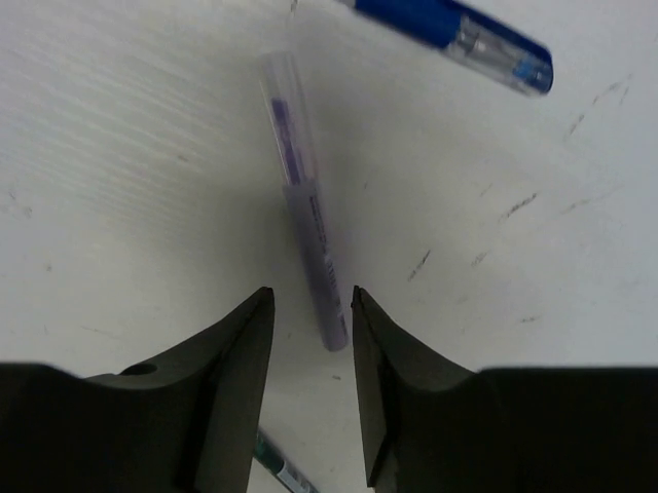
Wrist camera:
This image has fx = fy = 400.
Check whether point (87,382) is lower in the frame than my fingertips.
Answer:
Yes.
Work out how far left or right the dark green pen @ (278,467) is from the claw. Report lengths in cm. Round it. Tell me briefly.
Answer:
Something like 2 cm left.
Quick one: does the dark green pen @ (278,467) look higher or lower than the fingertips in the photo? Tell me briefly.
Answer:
The dark green pen @ (278,467) is lower in the photo.
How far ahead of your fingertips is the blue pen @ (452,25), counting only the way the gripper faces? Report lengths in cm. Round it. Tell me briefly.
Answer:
Approximately 4 cm.
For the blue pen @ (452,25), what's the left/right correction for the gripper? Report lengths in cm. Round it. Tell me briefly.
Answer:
Roughly 4 cm right.
